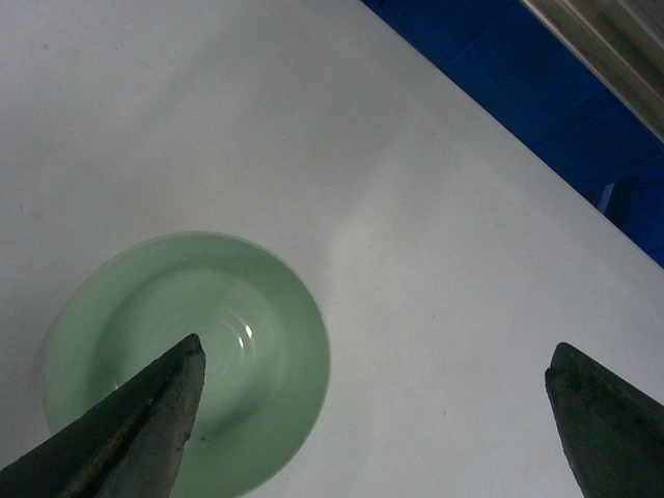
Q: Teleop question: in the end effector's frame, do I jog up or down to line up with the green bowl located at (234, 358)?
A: Down.
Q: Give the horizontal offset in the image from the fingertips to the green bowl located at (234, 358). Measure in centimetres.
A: 6.7 centimetres left.
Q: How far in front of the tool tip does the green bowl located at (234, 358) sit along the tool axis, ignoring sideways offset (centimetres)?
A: About 9.1 centimetres.
